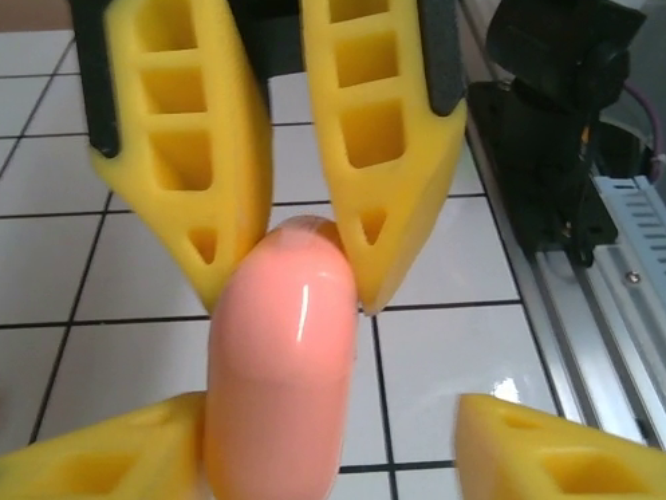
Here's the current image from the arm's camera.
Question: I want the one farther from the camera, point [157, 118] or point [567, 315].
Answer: point [567, 315]

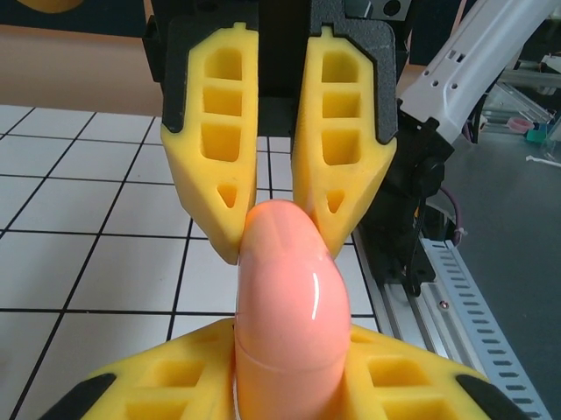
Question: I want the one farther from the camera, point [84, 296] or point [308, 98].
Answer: point [84, 296]

